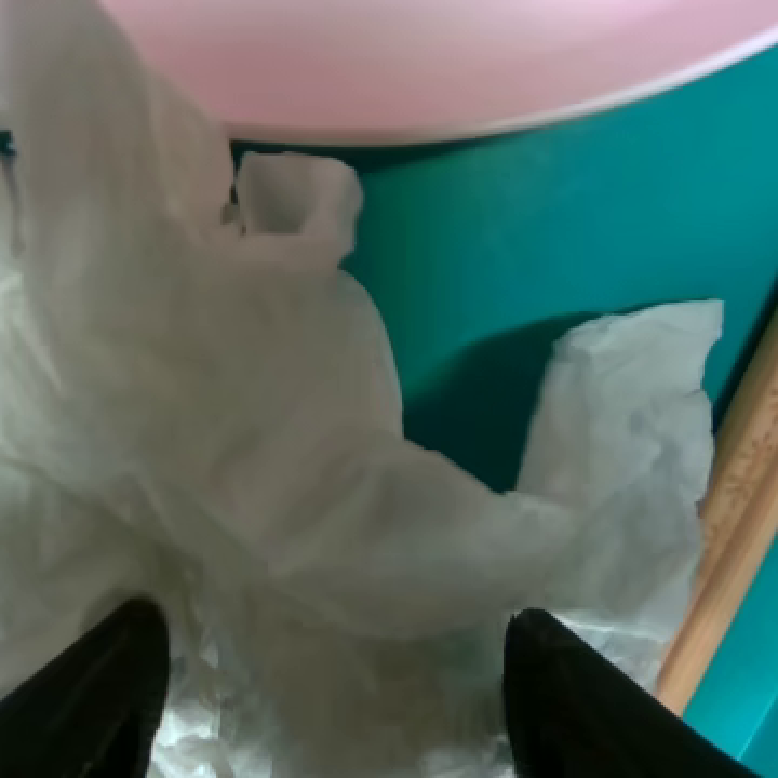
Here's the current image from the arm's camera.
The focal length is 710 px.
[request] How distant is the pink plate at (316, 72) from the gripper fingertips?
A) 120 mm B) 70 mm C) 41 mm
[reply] B) 70 mm
